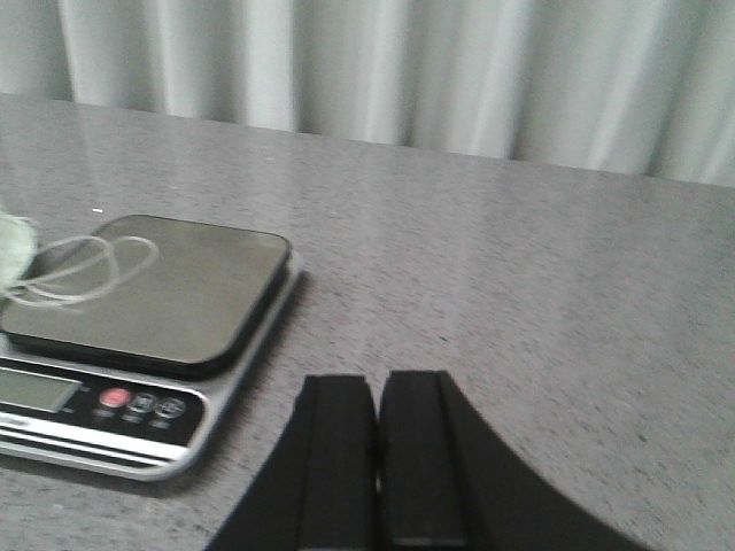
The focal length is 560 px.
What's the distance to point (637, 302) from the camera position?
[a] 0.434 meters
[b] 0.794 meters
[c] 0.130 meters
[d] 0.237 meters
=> a
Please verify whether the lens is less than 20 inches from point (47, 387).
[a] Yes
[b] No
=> a
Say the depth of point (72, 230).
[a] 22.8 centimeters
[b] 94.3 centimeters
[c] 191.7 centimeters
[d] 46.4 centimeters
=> d
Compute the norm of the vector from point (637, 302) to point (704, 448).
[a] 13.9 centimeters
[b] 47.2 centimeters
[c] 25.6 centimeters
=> a
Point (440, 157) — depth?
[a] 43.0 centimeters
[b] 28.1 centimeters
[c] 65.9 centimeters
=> c
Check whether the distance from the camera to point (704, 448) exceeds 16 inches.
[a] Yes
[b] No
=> b
